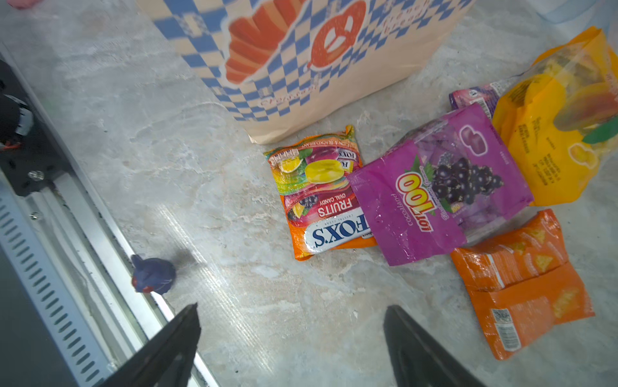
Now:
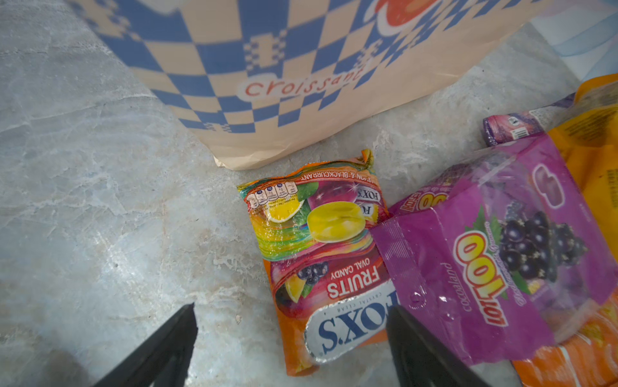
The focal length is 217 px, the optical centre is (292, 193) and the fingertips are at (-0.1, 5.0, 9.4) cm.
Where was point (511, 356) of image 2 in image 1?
[437, 252]
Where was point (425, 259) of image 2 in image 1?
[381, 192]
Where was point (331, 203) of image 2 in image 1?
[320, 160]
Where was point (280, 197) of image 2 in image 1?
[288, 158]
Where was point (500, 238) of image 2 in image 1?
[433, 177]
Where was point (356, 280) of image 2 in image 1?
[336, 206]
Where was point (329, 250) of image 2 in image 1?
[318, 188]
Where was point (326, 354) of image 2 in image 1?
[317, 248]
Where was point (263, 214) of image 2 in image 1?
[278, 168]
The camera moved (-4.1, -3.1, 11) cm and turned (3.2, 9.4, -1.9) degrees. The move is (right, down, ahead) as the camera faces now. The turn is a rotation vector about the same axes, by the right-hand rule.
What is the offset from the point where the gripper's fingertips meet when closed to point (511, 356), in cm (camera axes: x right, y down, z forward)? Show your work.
Same point in image 1: (437, 252)
Lens distortion: small
With the camera's turn undone = (437, 252) rotated by (-3.2, -9.4, 1.9) degrees = (390, 263)
Disparity in x = 390 − 511 = -121 px
Pixels from centre = 390 − 292 = 98 px
Depth = (focal length × move right − pixels from centre × move ahead) ÷ disparity = (217 × (-4.1) − 98 × 11) ÷ (-121) = (-889.7 − 1078) ÷ (-121) = -1967.7 ÷ (-121) = 16.3 cm
Right of the camera ≈ 16.6 cm
Down from the camera ≈ 11.4 cm
Offset = (right, down, depth) − fingertips = (16.6, 11.4, 16.3) − (-0.1, 5.0, 9.4) = (16.7, 6.4, 6.9) cm
Would closing now pinch that exact spot? no
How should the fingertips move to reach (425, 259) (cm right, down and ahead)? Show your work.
Same point in image 1: (381, 192)
Lens distortion: small
With the camera's turn undone = (381, 192) rotated by (-3.2, -9.4, 1.9) degrees = (342, 206)
Disparity in x = 342 − 425 = -83 px
Pixels from centre = 342 − 292 = 50 px
Depth = (focal length × move right − pixels from centre × move ahead) ÷ disparity = (217 × (-4.1) − 50 × 11) ÷ (-83) = (-889.7 − 550) ÷ (-83) = -1439.7 ÷ (-83) = 17.3 cm
Right of the camera ≈ 10.7 cm
Down from the camera ≈ 4.9 cm
Offset = (right, down, depth) − fingertips = (10.7, 4.9, 17.3) − (-0.1, 5.0, 9.4) = (10.8, -0.1, 7.9) cm
Would closing now pinch that exact spot? no
